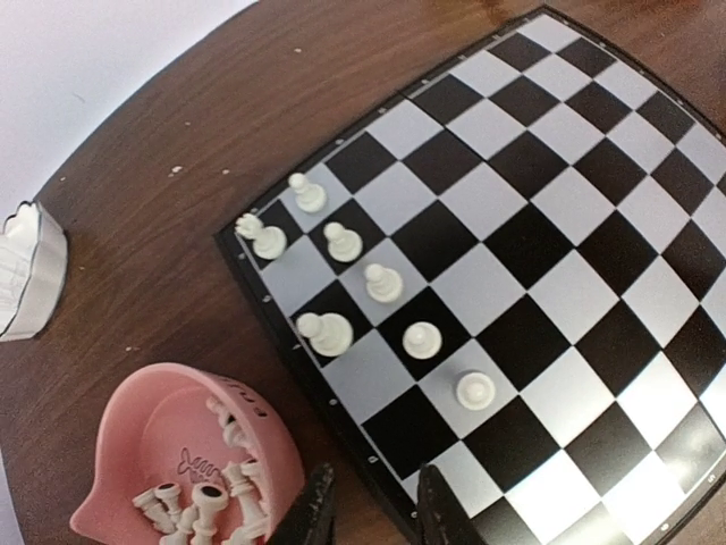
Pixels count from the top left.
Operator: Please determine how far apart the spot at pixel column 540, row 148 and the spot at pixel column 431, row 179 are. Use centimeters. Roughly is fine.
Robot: roughly 6 cm
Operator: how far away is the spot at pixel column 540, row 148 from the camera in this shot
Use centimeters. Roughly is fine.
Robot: roughly 18 cm
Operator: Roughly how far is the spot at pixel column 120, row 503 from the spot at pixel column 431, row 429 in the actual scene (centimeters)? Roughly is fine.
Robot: roughly 19 cm
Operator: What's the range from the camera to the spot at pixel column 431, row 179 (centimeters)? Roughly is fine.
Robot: roughly 19 cm
